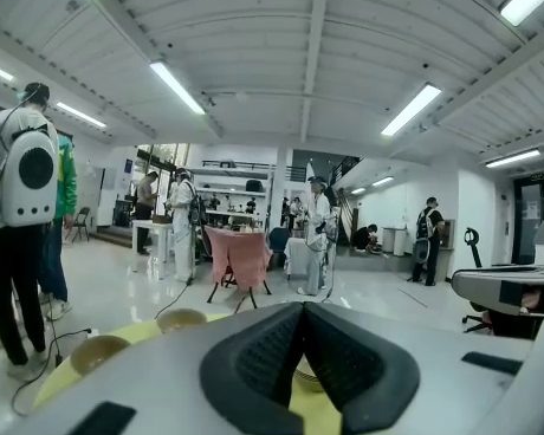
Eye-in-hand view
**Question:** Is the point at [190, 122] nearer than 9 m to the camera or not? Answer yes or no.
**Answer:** yes

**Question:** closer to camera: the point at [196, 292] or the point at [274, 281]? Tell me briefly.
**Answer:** The point at [196, 292], I think.

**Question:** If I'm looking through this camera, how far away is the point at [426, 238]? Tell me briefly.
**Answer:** 2.64 m or so.

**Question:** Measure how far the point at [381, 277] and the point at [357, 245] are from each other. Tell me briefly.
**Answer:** Approximately 1.50 m.

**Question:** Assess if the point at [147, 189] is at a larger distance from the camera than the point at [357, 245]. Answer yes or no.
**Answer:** no

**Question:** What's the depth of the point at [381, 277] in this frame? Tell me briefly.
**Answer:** That's 3.14 m.

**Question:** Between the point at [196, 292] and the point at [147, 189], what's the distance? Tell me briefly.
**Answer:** Roughly 2.34 m in a straight line.

